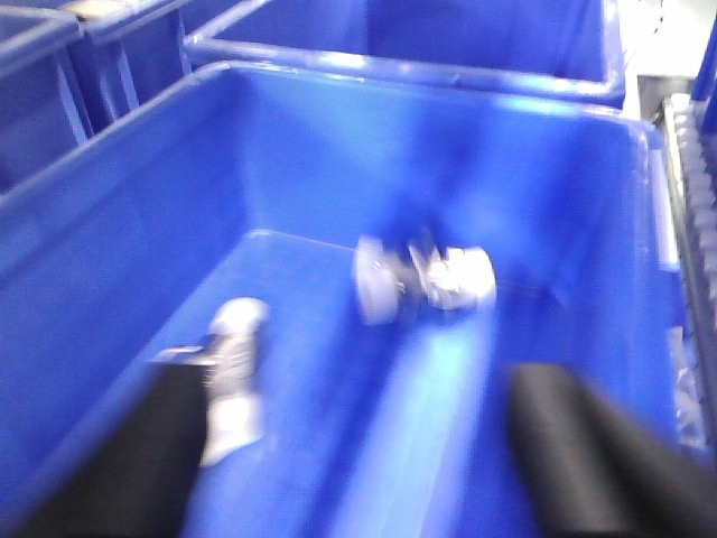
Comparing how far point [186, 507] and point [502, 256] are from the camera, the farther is point [502, 256].
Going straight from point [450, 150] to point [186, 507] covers 35.1 cm.
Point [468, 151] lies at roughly 40.5 cm from the camera.
